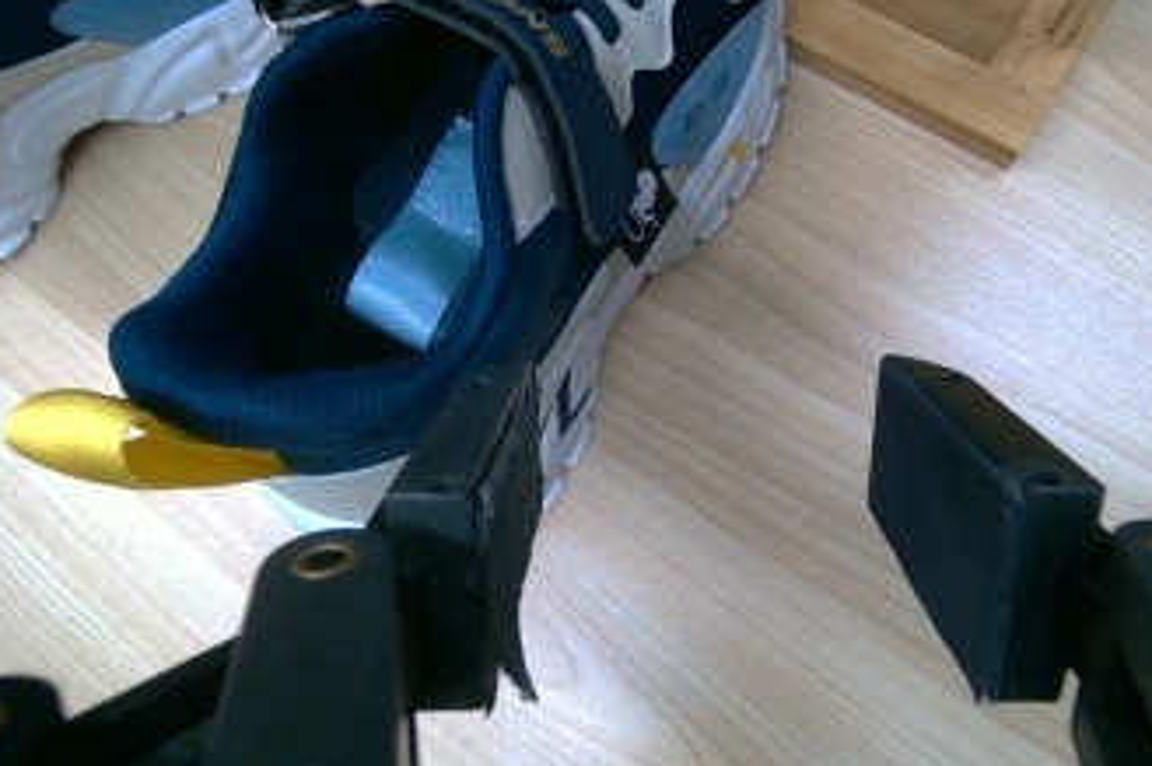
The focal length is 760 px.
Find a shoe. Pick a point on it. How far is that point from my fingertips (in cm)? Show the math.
Where the fingertips would meet: at (706, 404), depth ≈ 11.2 cm
Shoe: at (509, 110), depth ≈ 13.8 cm
Ahead = object depth − fingertip depth = 13.8 − 11.2 = 2.6 cm
Right of the fingertips ≈ -3.4 cm
Down from the fingertips ≈ -5.2 cm
Distance = √(ahead² + right² + down²) = √(2.6² + (-3.4)² + (-5.2)²) = 6.7 cm
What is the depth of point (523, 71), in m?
0.139
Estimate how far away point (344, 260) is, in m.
0.171
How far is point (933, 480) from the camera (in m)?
0.088
